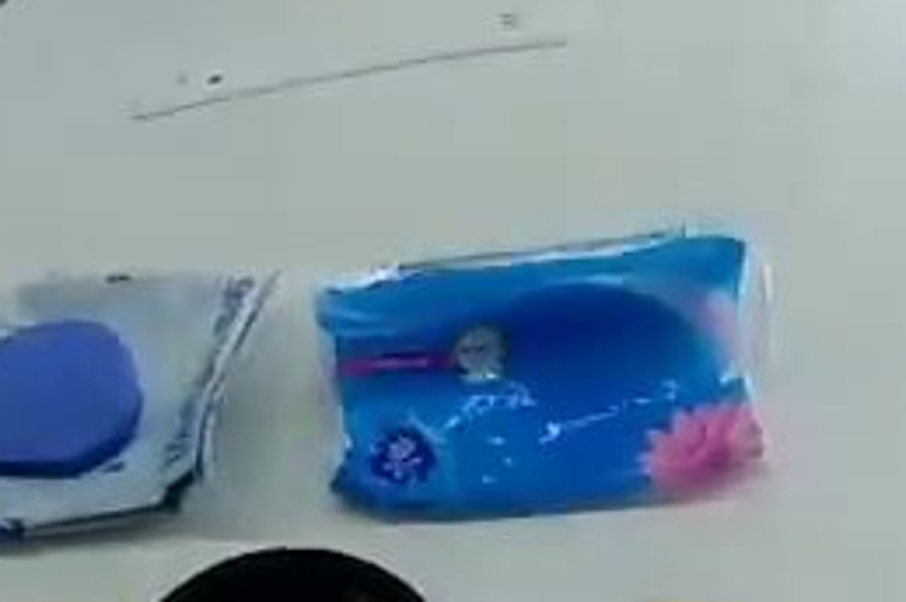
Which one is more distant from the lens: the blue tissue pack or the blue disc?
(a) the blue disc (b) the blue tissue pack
(a)
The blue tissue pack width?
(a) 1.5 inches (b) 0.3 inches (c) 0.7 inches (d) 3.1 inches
(d)
